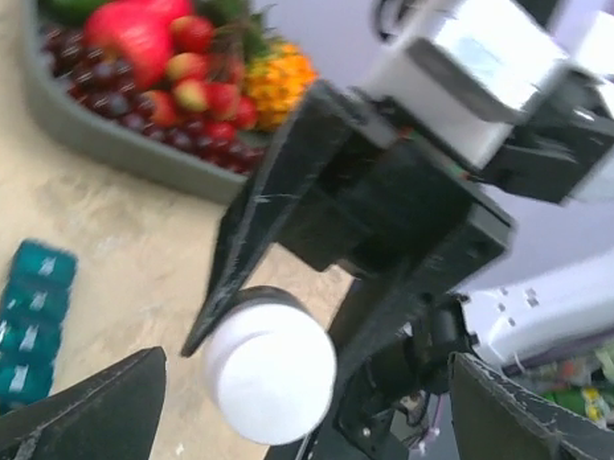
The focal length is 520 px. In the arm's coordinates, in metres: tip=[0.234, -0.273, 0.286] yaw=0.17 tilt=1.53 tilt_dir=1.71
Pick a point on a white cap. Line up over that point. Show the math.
White cap: pixel (269, 362)
Going straight down, the gripper lands at: (233, 399)
Error right in the picture ≈ 0.005 m
Error up in the picture ≈ 0.010 m
Picture right, in the arm's axes = (cos(yaw), sin(yaw)) = (cos(0.17), sin(0.17)) = (0.986, 0.169)
Picture up, in the arm's axes = (-sin(yaw), cos(yaw)) = (-0.169, 0.986)
Move = error right × picture right + error up × picture up = 0.005 × (0.986, 0.169) + 0.010 × (-0.169, 0.986) = (0.003, 0.011) m
Target = tip + move = (0.234, -0.273) + (0.003, 0.011) = (0.237, -0.262) m
Distance to move = √(0.003² + 0.011²) = 0.011 m
Lined up before the move (within 0.02 m)? 0.011 < 0.02, so yes
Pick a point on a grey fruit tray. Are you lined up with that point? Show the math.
Grey fruit tray: pixel (78, 130)
Going straight down, the gripper lands at: (233, 399)
Error right in the picture ≈ -0.065 m
Error up in the picture ≈ 0.277 m
Picture right, in the arm's axes = (cos(yaw), sin(yaw)) = (cos(0.17), sin(0.17)) = (0.986, 0.169)
Picture up, in the arm's axes = (-sin(yaw), cos(yaw)) = (-0.169, 0.986)
Move = error right × picture right + error up × picture up = -0.065 × (0.986, 0.169) + 0.277 × (-0.169, 0.986) = (-0.111, 0.262) m
Target = tip + move = (0.234, -0.273) + (-0.111, 0.262) = (0.123, -0.011) m
Distance to move = √((-0.111)² + 0.262²) = 0.285 m
Lined up (within 0.02 m)? 0.285 ≥ 0.02, so no
